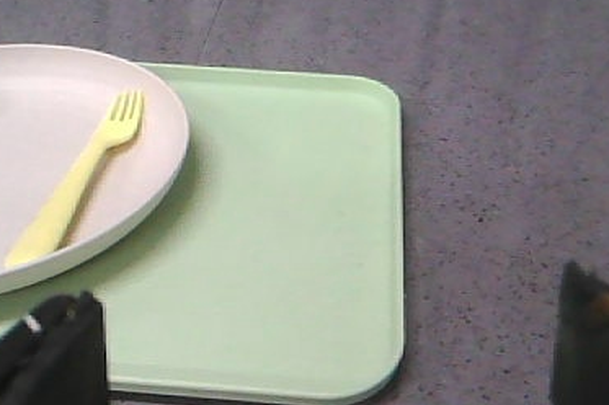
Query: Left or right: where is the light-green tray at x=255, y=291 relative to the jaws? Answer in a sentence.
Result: The light-green tray is positioned to the gripper's left.
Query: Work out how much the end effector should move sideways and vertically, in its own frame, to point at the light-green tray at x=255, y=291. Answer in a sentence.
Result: The sideways and vertical offset from the gripper's axis to the light-green tray at x=255, y=291 is 3.1 centimeters left and 13.7 centimeters down.
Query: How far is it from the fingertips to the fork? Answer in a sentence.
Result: From the end effector fingertips to the fork it is 31.1 centimeters.
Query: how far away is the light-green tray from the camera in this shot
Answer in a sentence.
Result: From where the picture was taken, the light-green tray is about 38.3 centimeters away.
